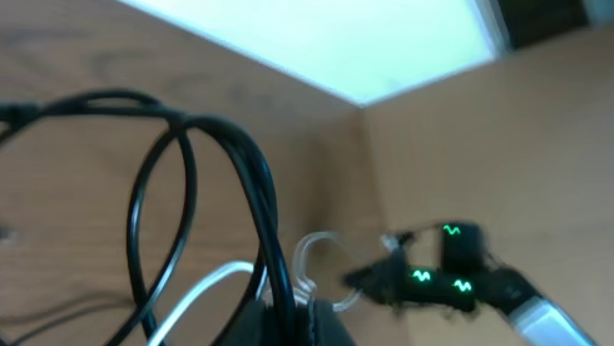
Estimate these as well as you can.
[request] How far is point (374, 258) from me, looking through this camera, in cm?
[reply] approximately 93.0 centimeters
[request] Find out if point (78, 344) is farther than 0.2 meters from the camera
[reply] yes
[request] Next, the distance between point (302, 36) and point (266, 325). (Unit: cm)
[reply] approximately 67.7 centimeters
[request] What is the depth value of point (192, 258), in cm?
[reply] approximately 49.2 centimeters
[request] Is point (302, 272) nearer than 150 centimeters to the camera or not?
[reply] yes
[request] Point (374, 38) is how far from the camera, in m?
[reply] approximately 0.772 meters
